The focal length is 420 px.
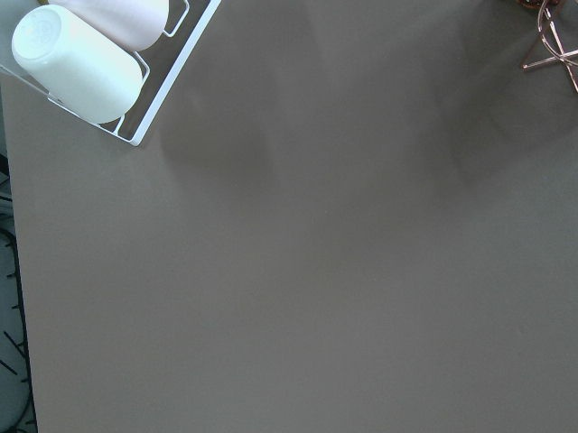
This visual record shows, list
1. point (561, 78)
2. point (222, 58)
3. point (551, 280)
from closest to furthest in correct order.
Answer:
point (551, 280) → point (561, 78) → point (222, 58)

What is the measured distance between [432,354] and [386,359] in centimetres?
4.1

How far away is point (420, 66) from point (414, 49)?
20 mm

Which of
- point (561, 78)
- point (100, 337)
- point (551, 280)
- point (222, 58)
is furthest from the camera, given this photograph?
point (222, 58)

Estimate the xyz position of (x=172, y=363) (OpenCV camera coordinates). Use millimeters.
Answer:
(-118, 146, 423)

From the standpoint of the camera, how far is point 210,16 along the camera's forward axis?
19.01 inches

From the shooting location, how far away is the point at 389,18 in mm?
442

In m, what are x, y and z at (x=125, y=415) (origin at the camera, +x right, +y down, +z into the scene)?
(-0.165, 0.199, 0.423)

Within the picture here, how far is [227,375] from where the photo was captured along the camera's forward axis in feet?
1.35

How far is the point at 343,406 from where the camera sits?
0.39 m

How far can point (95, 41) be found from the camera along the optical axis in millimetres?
349

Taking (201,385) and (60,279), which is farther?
(60,279)

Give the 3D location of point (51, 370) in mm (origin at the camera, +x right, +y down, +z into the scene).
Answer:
(-254, 162, 447)

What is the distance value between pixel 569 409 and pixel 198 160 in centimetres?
41.6

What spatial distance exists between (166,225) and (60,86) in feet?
0.54

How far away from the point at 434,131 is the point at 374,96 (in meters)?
0.07

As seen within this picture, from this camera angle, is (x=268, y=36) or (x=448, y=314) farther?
(x=268, y=36)

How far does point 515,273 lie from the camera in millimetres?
376

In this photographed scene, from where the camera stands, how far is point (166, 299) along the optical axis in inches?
17.16

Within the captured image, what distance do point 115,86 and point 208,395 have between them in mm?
302

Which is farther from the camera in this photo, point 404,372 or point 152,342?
point 152,342

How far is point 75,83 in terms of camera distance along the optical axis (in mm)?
353

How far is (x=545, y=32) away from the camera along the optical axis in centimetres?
40.8
